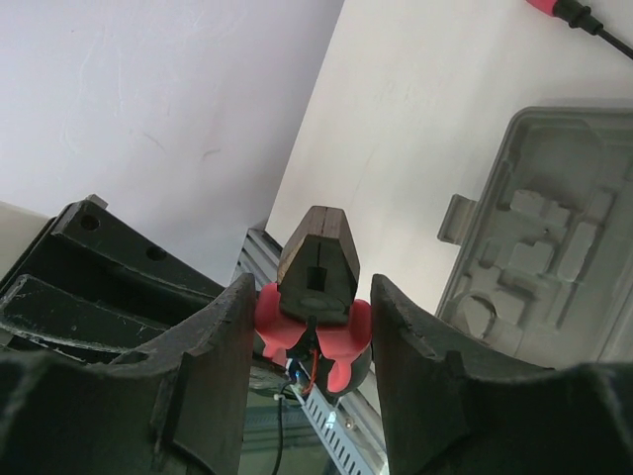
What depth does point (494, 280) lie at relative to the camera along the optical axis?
0.309m

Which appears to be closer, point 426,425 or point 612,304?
point 426,425

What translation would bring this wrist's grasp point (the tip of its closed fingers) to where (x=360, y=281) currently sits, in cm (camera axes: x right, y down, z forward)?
(5.0, 3.6, 31.1)

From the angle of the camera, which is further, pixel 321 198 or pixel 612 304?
pixel 321 198

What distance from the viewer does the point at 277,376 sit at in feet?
0.585

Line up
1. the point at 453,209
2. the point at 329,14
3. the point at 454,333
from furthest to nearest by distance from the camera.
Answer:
the point at 329,14 > the point at 453,209 > the point at 454,333

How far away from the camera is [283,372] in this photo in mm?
178

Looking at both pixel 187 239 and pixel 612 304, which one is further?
pixel 187 239

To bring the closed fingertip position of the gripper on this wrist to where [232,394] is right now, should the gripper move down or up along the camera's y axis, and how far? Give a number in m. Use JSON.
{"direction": "down", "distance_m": 0.023}

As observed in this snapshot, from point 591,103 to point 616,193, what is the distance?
7.6 cm

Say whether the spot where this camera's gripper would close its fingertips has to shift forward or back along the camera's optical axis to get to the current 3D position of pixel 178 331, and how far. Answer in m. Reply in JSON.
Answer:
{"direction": "back", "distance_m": 0.059}

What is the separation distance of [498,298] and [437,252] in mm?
87

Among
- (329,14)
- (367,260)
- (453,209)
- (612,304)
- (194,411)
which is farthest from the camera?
(329,14)

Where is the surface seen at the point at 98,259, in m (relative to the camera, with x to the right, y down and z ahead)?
(-0.103, 0.011, 0.179)

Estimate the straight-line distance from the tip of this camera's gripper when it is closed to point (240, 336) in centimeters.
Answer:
4.9

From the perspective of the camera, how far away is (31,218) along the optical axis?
18.4 cm

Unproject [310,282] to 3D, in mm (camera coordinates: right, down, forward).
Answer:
(-3, 15, 128)

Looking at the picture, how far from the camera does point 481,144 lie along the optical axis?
1.170 feet

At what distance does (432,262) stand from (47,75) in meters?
0.575

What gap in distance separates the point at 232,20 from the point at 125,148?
269 millimetres

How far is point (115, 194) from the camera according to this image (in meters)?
0.634

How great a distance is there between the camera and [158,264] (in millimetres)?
187

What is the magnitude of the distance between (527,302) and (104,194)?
24.49 inches

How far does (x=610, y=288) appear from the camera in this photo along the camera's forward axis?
244mm

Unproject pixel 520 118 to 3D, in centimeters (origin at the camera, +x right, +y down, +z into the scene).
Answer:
(16.0, -9.5, 30.5)

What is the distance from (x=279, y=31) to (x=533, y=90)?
1.539 feet

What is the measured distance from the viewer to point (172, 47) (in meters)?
0.591
